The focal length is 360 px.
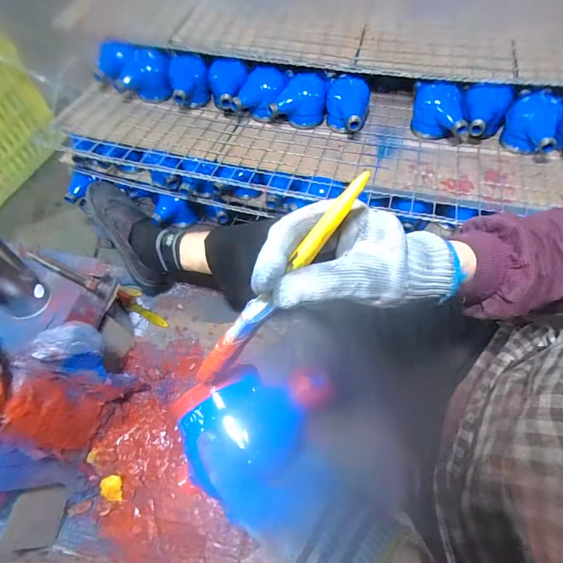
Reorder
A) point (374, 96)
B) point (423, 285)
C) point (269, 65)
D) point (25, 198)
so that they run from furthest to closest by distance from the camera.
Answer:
point (25, 198) → point (374, 96) → point (269, 65) → point (423, 285)

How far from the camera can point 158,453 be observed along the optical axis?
0.650 metres

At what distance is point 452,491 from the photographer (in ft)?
1.058

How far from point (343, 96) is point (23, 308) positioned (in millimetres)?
651

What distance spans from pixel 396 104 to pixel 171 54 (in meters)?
0.478

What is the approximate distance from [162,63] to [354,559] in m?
0.855

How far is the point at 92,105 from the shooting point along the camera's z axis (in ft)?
2.480

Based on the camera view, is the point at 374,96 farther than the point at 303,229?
Yes

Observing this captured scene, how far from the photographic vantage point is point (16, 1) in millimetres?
960

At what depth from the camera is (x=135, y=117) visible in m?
0.739

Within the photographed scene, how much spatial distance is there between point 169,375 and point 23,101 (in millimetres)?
880

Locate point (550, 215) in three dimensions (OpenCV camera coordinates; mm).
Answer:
(241, -59, 323)

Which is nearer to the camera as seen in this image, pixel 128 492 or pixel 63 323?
pixel 63 323

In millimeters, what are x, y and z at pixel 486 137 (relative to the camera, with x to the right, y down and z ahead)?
(377, -265, 665)

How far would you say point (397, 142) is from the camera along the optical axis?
696 mm

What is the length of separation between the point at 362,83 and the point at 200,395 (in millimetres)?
679

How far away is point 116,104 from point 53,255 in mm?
369

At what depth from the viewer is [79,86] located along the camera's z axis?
123.8cm

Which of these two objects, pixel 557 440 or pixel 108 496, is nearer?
pixel 557 440

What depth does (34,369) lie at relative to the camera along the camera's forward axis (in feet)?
1.593

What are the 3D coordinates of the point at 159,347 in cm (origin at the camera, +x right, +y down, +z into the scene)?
(-25.9, 14.1, 76.8)

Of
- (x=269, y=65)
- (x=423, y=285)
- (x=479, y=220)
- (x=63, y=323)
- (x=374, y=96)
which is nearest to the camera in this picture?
(x=423, y=285)

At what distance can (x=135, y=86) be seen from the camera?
0.751 m
